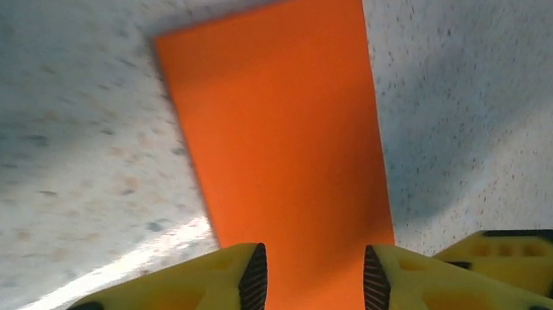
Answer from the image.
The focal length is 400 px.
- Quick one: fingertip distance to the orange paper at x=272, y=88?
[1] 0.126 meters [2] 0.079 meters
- 2
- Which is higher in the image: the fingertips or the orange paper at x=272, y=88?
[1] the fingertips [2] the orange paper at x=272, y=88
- 2
